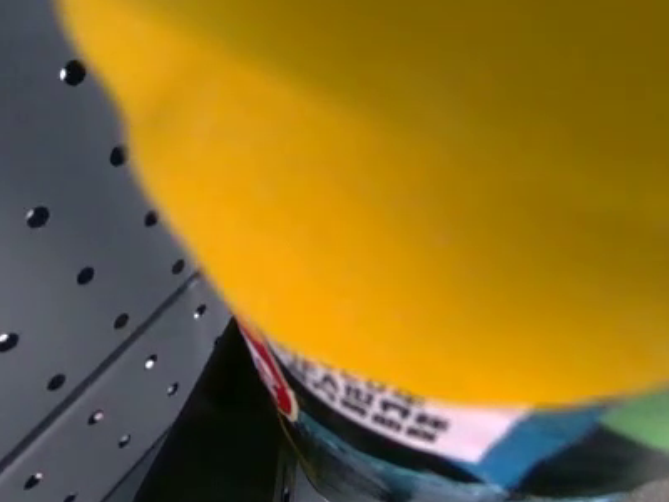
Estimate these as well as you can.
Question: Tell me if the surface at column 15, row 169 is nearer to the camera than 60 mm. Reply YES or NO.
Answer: NO

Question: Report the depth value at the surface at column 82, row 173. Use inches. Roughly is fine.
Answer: 5 in

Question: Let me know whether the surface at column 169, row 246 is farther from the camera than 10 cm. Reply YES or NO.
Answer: YES

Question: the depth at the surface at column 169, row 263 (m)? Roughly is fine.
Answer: 0.18 m

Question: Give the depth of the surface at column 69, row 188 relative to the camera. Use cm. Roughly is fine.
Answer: 14 cm

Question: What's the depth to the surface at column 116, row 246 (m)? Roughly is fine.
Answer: 0.16 m

